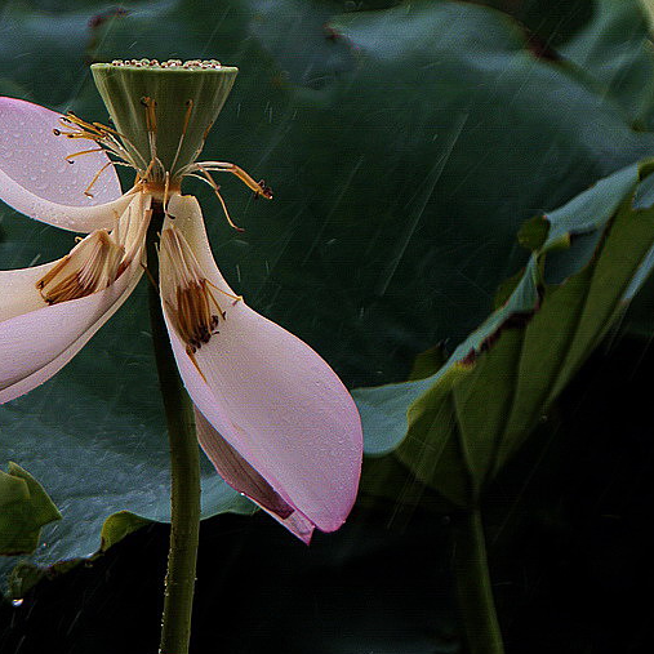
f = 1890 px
[request] will need to grip the green seed pod seen at (164, 109), how wide is it
[cm] Leave out the unit.
[reply] 3.3
[request] the depth at the wilted lotus flower seen at (79, 293)? [cm] Leave out the unit.
[reply] 52.2
[request] If you measured the drooping petal seen at (257, 386) with a tape, what would you get along its longest side? [cm] Leave out the unit.
[reply] 9.4
